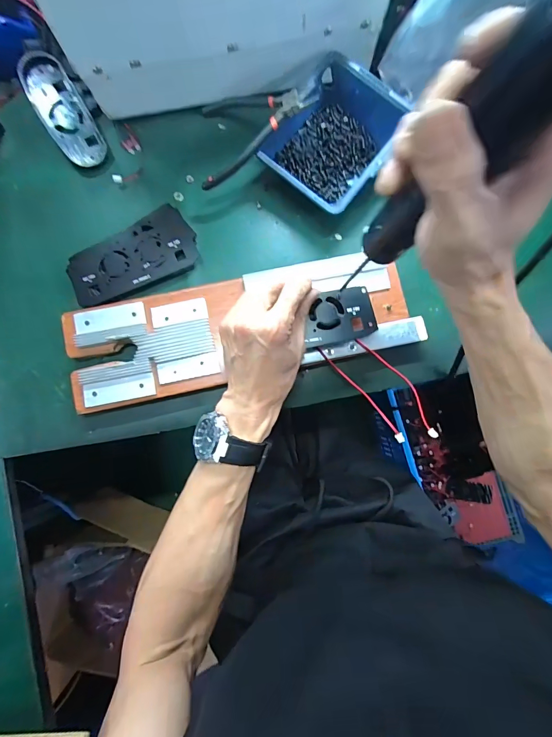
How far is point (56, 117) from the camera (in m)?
0.419
